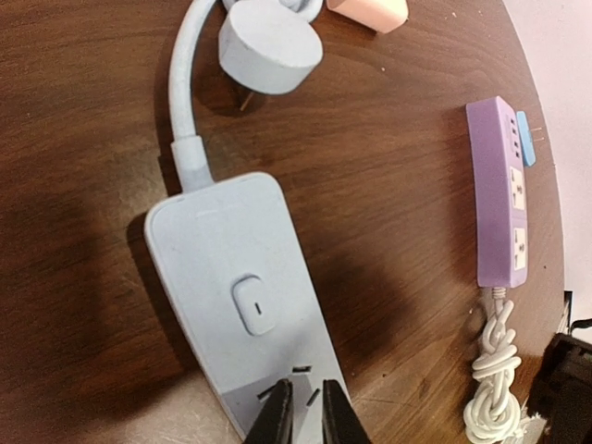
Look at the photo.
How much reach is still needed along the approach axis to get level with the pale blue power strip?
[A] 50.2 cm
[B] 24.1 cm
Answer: B
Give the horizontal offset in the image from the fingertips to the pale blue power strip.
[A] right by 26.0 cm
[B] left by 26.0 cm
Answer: A
